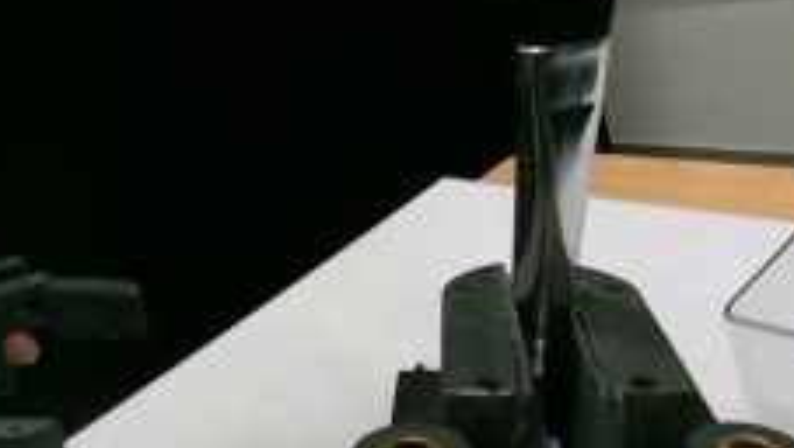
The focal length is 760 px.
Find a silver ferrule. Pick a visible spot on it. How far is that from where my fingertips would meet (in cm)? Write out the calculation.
Where the fingertips would meet: at (526, 327), depth ~ 11.2 cm
Silver ferrule: at (564, 71), depth ~ 8.1 cm
Forward = object depth - fingertip depth = 8.1 - 11.2 = -3.1 cm
Right of the fingertips ~ 0.2 cm
Down from the fingertips ~ -2.9 cm
Total distance = sqrt(forward**2 + right**2 + down**2) = sqrt((-3.1)**2 + 0.2**2 + (-2.9)**2) = 4.2 cm
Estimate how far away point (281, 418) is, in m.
0.474
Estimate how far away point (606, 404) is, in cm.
7.9
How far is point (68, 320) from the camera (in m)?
0.319
